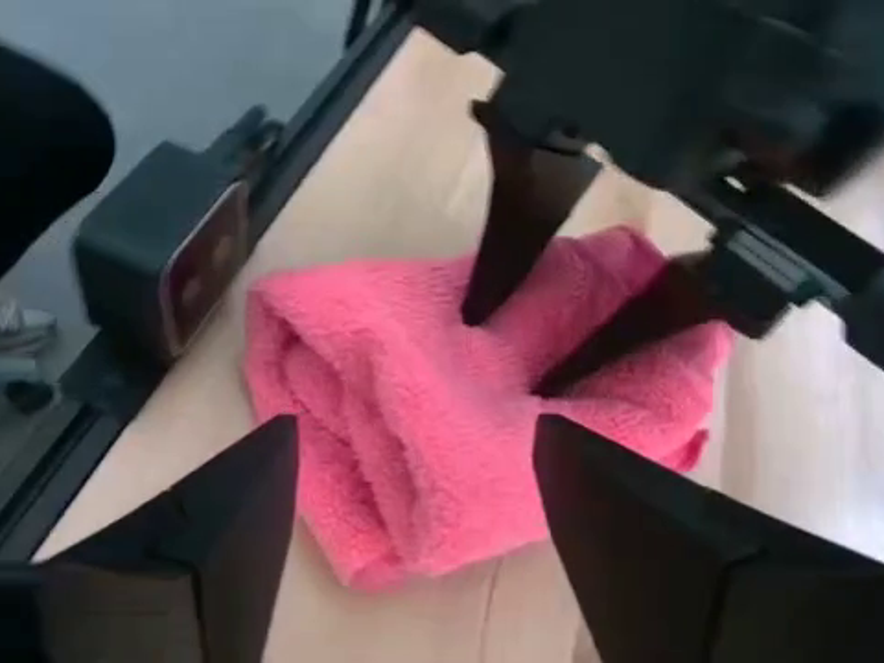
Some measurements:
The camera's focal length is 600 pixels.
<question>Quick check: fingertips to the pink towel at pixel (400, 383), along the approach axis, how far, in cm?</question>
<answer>6.3 centimeters</answer>
